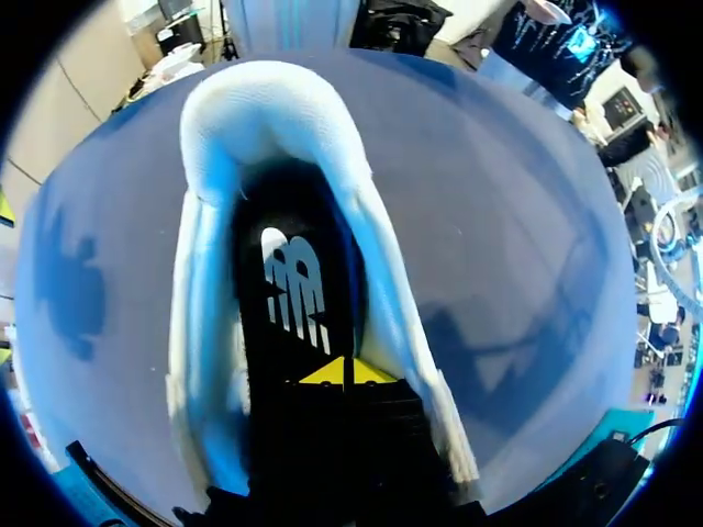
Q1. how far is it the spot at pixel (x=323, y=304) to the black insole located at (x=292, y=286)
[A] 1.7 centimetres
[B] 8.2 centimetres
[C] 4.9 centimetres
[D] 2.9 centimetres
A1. A

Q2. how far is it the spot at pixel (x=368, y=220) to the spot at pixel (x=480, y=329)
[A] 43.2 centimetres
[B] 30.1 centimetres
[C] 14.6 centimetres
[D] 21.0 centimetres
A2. C

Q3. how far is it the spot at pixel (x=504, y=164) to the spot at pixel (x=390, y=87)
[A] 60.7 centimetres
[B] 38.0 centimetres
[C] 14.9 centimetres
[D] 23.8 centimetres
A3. C

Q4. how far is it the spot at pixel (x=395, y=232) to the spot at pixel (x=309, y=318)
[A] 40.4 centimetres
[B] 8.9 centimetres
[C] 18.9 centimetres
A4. B

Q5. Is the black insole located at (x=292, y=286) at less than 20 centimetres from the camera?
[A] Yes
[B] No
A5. A

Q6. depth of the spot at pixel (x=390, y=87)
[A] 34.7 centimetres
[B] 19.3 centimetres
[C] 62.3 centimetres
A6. B

